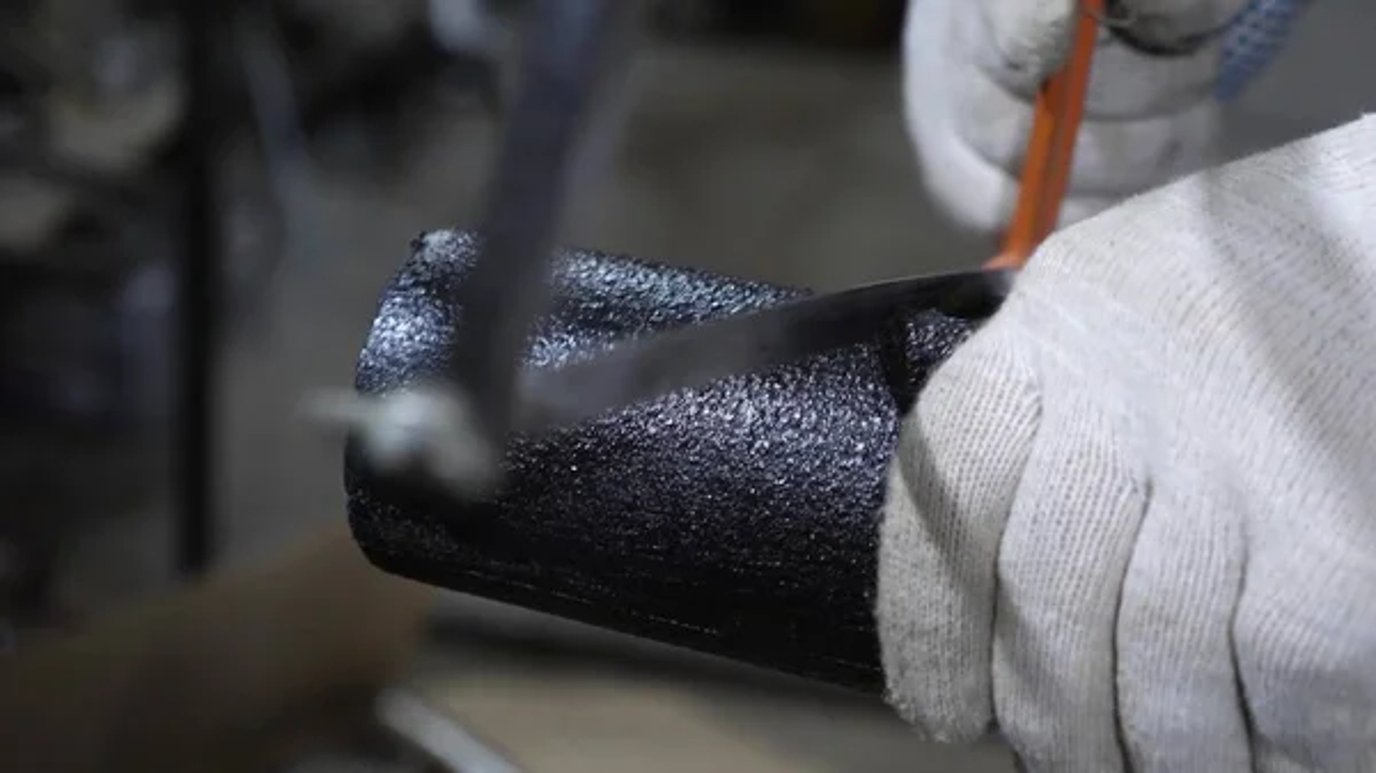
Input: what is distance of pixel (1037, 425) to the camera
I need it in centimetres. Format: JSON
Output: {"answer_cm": 39.1}
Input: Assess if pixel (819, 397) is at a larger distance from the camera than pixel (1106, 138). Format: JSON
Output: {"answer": false}
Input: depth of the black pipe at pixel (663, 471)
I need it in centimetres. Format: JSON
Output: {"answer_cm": 42.1}
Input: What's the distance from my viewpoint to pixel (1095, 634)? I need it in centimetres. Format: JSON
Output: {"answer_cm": 39.3}
